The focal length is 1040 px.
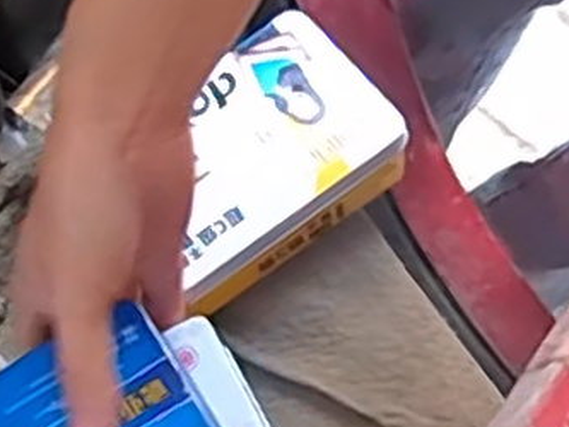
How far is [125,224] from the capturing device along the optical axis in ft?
1.128

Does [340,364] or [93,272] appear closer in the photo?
[93,272]

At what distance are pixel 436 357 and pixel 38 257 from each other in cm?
19.3

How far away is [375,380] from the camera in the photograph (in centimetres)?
45.3

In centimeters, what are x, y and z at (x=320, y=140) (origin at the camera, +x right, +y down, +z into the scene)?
(1.5, -3.2, 46.6)

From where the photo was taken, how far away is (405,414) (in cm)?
44.2

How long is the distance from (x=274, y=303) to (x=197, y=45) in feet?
0.564

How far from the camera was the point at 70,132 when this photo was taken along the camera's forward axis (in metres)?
0.329

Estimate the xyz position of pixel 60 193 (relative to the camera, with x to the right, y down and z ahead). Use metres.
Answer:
(-0.073, -0.007, 0.334)

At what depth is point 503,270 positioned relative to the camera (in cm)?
71.9

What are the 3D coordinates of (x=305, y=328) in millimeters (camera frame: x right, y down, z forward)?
(9, 52, 466)

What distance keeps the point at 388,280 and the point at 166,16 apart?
203 millimetres

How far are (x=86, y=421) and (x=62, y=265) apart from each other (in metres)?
0.054

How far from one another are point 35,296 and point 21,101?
0.635ft

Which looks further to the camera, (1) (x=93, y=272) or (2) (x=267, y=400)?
(2) (x=267, y=400)

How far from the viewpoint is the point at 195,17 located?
32.1 cm

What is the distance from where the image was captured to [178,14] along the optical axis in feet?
1.046

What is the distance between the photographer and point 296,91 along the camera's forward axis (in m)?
0.476

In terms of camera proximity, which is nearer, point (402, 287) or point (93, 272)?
point (93, 272)

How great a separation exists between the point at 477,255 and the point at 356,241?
248 millimetres

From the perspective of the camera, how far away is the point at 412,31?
2.347ft
